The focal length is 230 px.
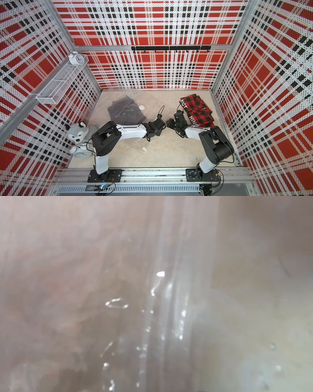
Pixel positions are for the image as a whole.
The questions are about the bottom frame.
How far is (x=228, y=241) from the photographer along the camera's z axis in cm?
11.5

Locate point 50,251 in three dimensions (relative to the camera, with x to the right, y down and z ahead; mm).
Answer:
(-56, -21, 115)

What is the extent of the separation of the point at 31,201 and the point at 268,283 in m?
0.13

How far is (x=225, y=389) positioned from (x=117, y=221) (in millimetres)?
86

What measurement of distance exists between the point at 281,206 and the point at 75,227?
0.10 m

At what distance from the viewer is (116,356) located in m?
0.11

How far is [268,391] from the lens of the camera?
10.9 centimetres

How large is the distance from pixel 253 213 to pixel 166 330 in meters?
0.06

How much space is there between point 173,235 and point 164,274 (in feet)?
0.06

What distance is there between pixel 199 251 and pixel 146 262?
2.5 centimetres

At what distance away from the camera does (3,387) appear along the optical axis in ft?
0.36

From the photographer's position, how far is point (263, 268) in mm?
114

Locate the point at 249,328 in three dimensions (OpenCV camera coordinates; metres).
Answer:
(0.038, 0.013, 0.111)

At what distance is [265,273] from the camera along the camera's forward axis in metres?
0.11

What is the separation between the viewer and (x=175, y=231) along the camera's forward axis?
0.378 feet

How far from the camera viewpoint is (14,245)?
115 millimetres

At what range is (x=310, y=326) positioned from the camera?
0.11 metres

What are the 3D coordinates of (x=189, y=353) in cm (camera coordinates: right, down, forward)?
(1.3, 2.4, 11.0)
